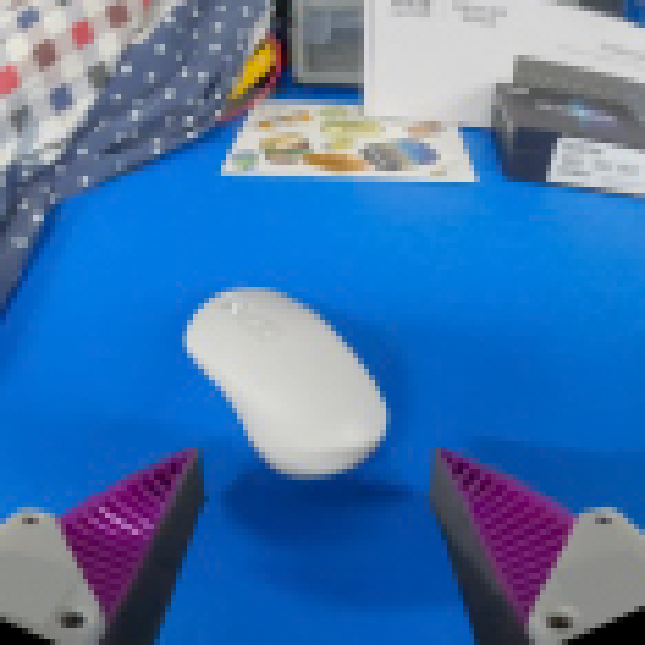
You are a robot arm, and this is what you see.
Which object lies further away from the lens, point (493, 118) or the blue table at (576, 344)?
point (493, 118)
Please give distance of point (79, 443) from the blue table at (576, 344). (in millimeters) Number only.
277
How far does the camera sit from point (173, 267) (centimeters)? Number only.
30.3
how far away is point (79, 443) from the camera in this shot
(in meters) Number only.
0.218
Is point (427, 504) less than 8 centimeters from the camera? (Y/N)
N
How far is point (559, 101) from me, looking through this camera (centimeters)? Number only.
36.4
